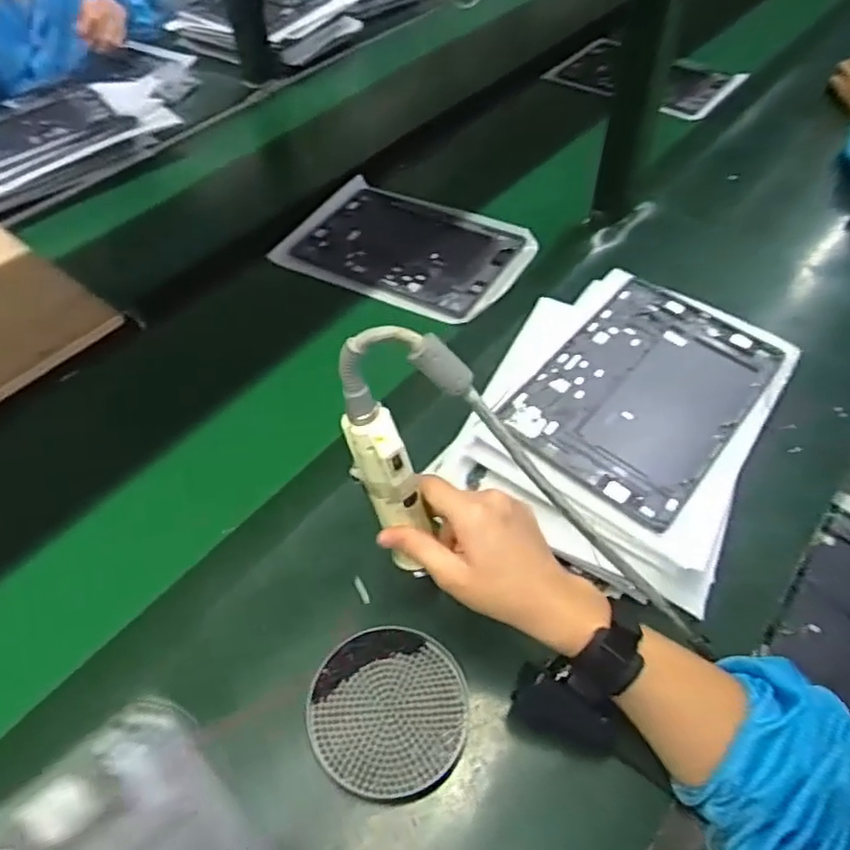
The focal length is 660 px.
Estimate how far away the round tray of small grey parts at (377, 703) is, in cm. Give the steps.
Opposite edges: (387, 625), (387, 803)
True span ≈ 13.1 cm
Span in pixels = 803 − 625 = 178 px
Distance = focal length × true span / span in pixels = 660 × 13.1 / 178 = 48.6 cm
